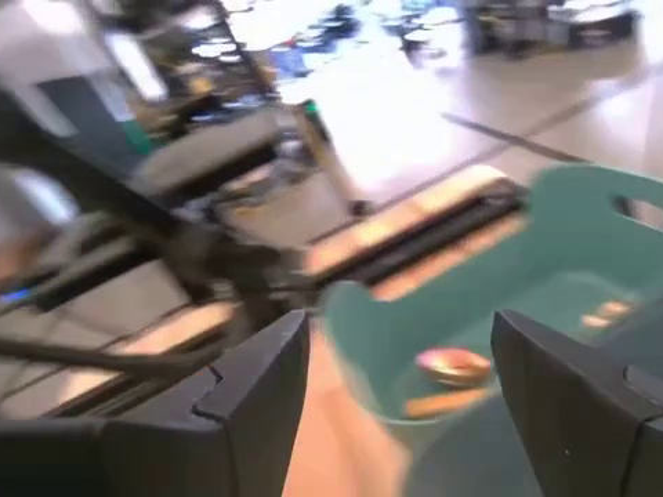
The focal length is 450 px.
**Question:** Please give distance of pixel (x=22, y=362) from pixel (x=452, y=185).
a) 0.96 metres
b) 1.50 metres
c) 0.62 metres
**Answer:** c

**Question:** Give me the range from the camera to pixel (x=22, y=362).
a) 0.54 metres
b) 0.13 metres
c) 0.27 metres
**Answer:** a

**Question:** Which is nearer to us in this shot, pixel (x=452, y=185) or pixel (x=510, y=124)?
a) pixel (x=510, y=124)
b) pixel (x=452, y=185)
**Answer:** b

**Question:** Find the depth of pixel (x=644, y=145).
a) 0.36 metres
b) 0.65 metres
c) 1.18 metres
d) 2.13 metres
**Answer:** d

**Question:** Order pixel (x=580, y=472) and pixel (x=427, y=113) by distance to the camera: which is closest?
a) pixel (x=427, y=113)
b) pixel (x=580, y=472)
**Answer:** b

